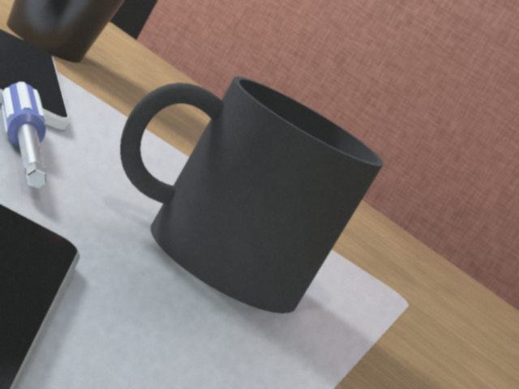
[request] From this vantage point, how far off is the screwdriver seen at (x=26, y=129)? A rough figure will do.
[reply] 546 mm
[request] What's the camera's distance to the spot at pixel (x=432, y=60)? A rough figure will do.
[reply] 961 mm
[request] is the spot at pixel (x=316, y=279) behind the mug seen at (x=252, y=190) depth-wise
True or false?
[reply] true
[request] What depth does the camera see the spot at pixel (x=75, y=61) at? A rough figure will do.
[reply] 812 mm
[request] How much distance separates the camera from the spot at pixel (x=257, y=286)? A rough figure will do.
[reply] 526 mm
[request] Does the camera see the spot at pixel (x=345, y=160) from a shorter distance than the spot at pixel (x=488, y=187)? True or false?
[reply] true
